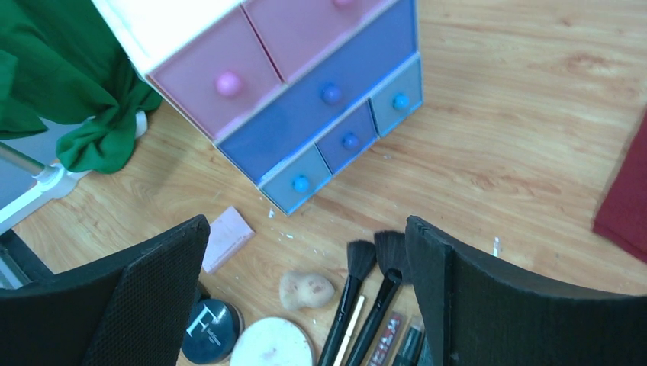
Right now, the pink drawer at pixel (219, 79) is 14.2 cm from the gripper tips.
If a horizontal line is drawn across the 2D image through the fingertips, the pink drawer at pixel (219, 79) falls above it.
